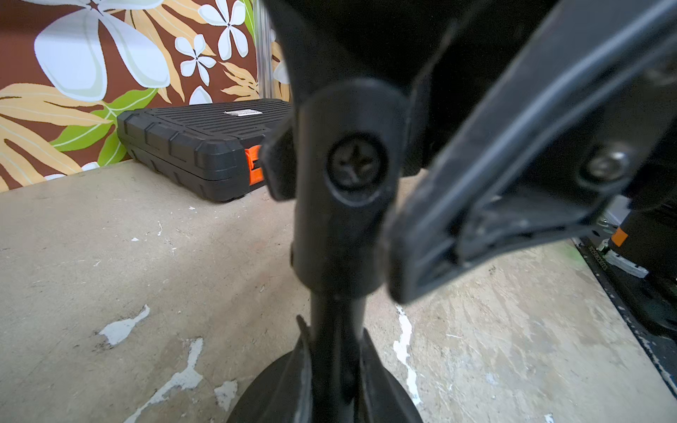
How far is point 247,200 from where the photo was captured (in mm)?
344

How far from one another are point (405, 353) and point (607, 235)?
357 mm

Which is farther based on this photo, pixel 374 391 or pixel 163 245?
pixel 163 245

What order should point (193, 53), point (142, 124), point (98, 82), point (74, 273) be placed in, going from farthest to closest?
point (193, 53) → point (98, 82) → point (142, 124) → point (74, 273)

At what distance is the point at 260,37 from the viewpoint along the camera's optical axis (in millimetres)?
670

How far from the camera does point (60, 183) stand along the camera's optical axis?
34.0 cm

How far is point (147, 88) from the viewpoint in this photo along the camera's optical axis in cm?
46.6

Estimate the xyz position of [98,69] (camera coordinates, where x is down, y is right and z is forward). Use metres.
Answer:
(-0.217, -0.399, 0.396)

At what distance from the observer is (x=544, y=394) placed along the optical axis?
0.536 ft

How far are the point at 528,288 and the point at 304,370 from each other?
0.28 metres

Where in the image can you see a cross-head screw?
[357, 163]

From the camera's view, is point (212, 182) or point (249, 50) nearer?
point (212, 182)

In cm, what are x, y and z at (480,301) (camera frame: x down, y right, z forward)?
(8.4, 13.7, 22.6)

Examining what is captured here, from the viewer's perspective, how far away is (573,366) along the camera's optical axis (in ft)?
0.59

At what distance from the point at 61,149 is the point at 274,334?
1.570 ft

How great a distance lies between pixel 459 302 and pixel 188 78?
651 mm

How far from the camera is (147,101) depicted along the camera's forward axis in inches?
18.57

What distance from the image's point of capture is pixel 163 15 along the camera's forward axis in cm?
46.0
